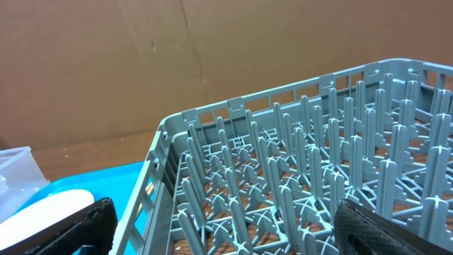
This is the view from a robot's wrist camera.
### What is the fingertip distance to the grey dish rack at pixel x=312, y=135?
37.8 cm

